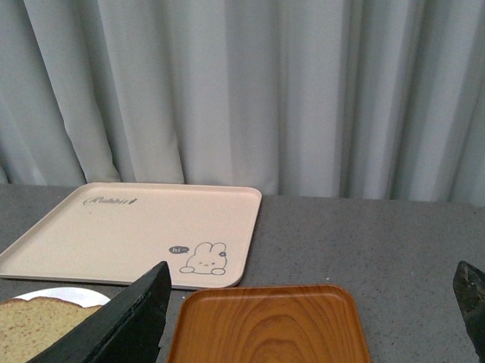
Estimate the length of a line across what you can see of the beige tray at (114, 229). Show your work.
Physical size: about 37.8 cm
Edges: (30, 230), (250, 239)
Apparent size = sqrt((250 - 30)^2 + (239 - 230)^2) = 220 px
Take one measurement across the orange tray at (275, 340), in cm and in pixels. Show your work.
Physical size: about 22.1 cm
Edges: (173, 340), (364, 340)
Apparent size = 364 - 173 = 191 px
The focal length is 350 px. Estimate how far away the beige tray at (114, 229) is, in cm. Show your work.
Distance from the camera = focal length * physical size / apparent size = 350 * 37.8 / 220 = 60.1 cm
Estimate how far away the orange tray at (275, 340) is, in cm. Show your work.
Distance from the camera = focal length * physical size / apparent size = 350 * 22.1 / 191 = 40.5 cm
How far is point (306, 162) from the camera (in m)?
0.662
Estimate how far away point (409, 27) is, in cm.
53.0
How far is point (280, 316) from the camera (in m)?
0.430
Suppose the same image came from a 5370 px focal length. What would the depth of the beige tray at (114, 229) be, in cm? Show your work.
Distance from the camera = focal length * physical size / apparent size = 5370 * 37.8 / 220 = 922.7 cm
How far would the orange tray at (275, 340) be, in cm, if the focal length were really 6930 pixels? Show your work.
Distance from the camera = focal length * physical size / apparent size = 6930 * 22.1 / 191 = 801.8 cm
